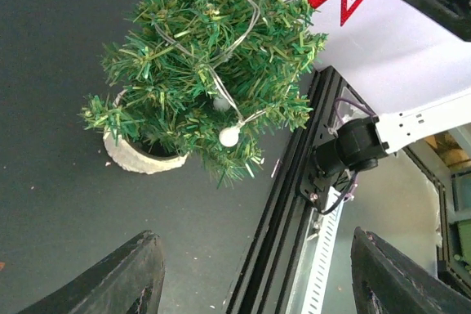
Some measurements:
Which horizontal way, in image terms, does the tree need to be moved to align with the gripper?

Right.

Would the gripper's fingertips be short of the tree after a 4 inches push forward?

Yes.

